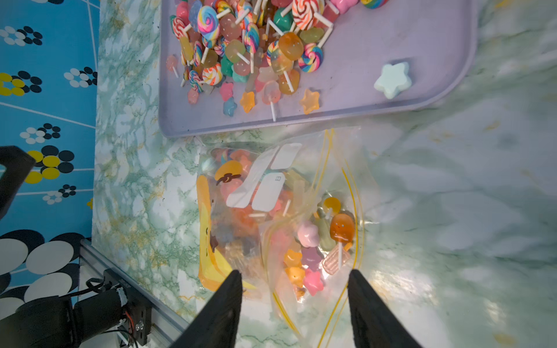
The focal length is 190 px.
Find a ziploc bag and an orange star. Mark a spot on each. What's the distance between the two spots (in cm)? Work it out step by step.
Ziploc bag: at (335, 199), depth ≈ 17.0 cm
Orange star: at (310, 102), depth ≈ 17.9 cm
Offset across the image ≈ 8.5 cm
Depth offset = 17.9 − 17.0 = 0.9 cm
Distance = √(offset across the image² + depth offset²) = √(8.5² + 0.9²) = 8.5 cm
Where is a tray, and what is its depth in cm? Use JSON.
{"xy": [422, 33], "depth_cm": 14.2}
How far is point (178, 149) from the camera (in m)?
0.301
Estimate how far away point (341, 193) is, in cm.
17.1
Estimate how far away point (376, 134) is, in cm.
15.8
